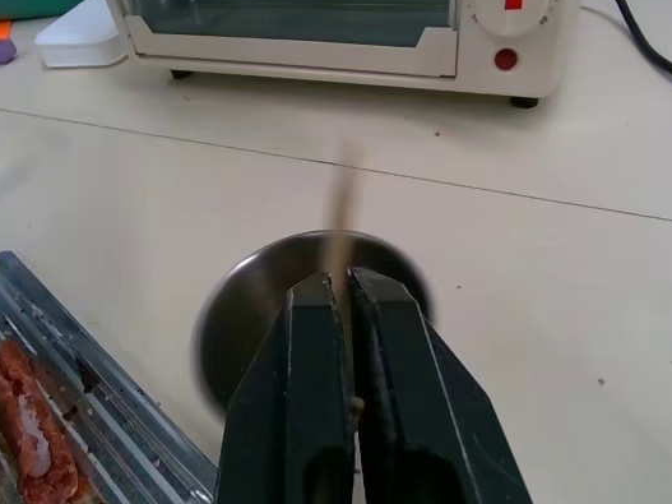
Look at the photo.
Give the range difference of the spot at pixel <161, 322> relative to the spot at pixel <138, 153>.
-12.9 centimetres
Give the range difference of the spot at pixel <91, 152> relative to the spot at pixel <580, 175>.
10.9 centimetres
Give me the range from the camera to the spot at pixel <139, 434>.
21.0 centimetres
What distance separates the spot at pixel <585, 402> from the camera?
20.0 centimetres
